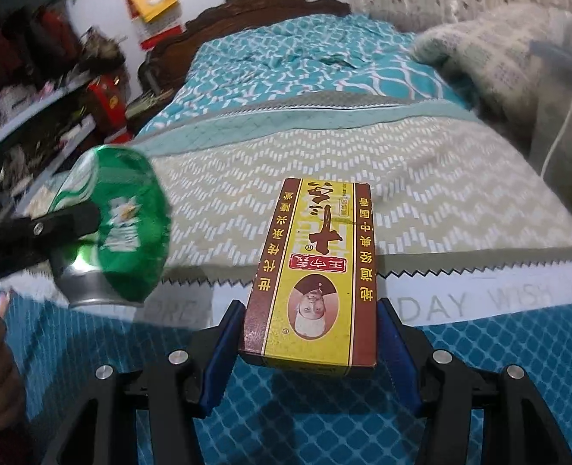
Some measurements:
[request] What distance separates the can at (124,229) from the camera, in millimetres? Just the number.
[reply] 136
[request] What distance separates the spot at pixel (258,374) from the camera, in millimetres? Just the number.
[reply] 145
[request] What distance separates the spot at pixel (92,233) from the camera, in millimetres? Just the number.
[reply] 124
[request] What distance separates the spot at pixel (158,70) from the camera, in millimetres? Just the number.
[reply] 1667
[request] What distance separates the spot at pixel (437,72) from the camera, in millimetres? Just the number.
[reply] 518
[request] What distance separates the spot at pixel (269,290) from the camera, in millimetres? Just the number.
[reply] 121
